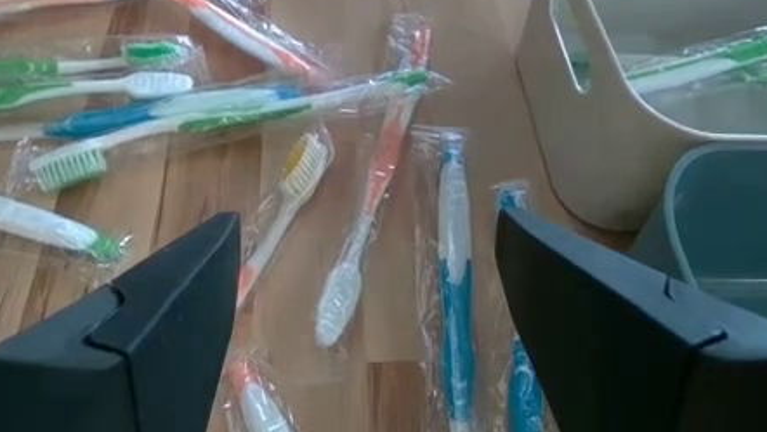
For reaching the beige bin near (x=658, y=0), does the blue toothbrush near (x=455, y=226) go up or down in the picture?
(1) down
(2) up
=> 2
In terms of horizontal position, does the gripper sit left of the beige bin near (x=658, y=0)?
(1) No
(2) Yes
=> 2
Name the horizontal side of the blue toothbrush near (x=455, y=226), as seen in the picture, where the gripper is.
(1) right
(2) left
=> 2
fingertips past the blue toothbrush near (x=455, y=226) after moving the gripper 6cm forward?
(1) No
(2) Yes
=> 1
